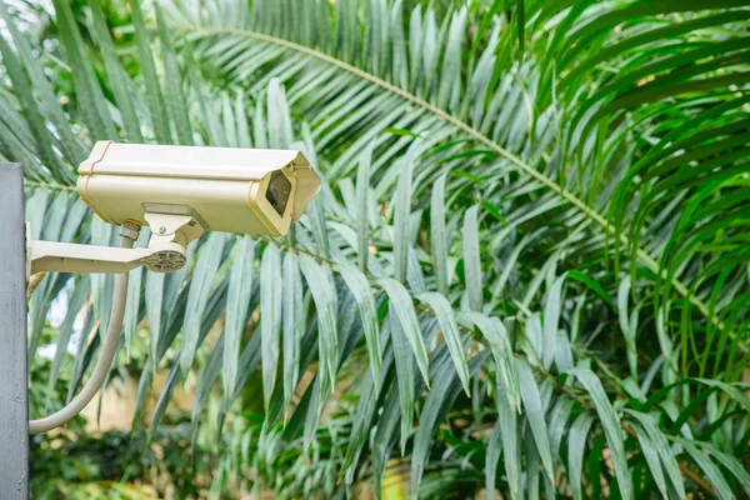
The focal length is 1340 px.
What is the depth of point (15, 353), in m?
1.461
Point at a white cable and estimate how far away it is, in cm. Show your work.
Position in the image: (101, 363)
Edge pixels: (54, 428), (136, 233)
Apparent size = √((136 - 54)² + (428 - 233)²) = 212 px
True size ≈ 27.9 cm
Distance = focal length · true size / apparent size = 1340 · 27.9 / 212 = 176.3 cm
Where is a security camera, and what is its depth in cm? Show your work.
Position in the image: (171, 219)
Edge pixels: (29, 424), (299, 151)
Apparent size = √((299 - 29)² + (424 - 151)²) = 384 px
True size ≈ 49.2 cm
Distance = focal length · true size / apparent size = 1340 · 49.2 / 384 = 171.7 cm
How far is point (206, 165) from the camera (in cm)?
171.3
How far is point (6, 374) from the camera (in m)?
1.450
